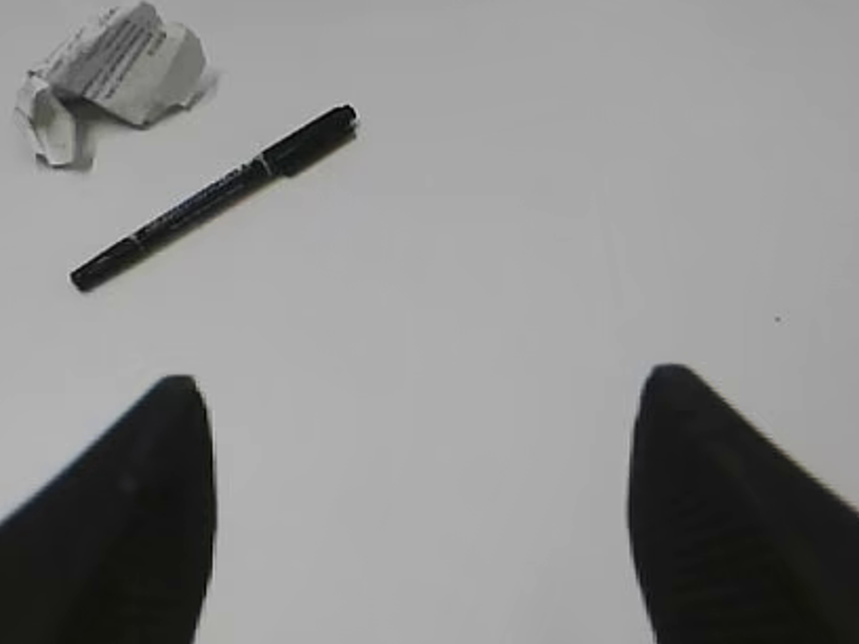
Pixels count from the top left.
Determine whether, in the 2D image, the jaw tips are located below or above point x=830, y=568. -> above
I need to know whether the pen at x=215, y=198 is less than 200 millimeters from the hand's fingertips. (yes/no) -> no
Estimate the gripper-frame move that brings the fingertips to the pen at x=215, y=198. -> 82 millimeters left; 87 millimeters down; 293 millimeters forward
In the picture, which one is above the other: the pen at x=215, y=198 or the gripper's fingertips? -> the pen at x=215, y=198
